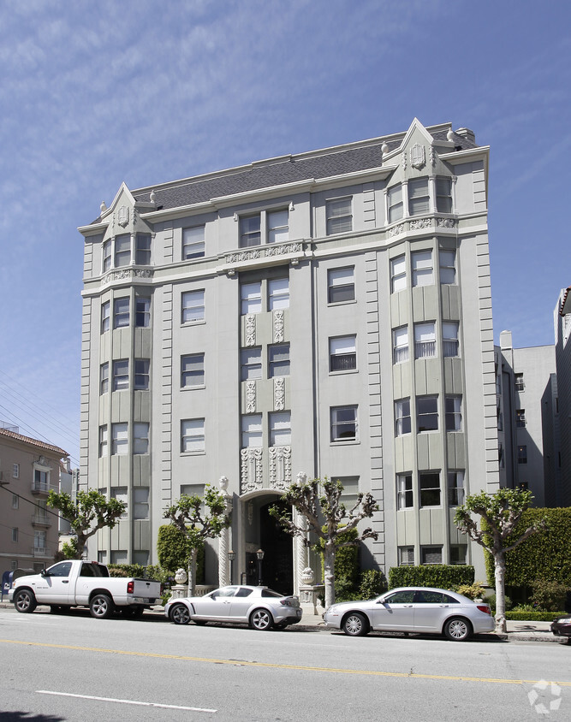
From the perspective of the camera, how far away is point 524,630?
24.1 metres

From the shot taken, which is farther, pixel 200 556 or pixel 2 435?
pixel 2 435

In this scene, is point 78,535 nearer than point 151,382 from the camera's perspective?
Yes

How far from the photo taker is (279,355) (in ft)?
120

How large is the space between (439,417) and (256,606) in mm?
12728

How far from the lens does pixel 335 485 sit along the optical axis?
98.6 ft

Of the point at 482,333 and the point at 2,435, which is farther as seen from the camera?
the point at 2,435

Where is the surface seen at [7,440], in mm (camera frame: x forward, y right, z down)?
(63438, -21534, 6195)

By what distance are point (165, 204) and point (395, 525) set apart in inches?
788

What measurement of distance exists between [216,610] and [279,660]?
828 cm

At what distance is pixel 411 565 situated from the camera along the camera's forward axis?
105ft

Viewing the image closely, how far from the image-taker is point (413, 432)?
3262 cm

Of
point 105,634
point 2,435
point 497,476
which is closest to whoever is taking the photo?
point 105,634

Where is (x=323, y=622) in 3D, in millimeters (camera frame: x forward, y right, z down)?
(25906, 1191, 8266)

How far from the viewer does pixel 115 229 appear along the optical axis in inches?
1594

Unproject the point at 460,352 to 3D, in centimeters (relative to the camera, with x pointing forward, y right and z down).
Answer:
(3319, 707, -36)

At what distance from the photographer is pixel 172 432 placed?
37656 mm

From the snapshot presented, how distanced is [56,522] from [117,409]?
1337 inches

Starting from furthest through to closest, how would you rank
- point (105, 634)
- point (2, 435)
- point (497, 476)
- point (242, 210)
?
point (2, 435) > point (242, 210) > point (497, 476) > point (105, 634)

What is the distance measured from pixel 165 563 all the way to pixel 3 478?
105ft

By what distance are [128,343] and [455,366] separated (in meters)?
15.5

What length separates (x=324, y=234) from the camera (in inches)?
1452

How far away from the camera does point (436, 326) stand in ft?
109
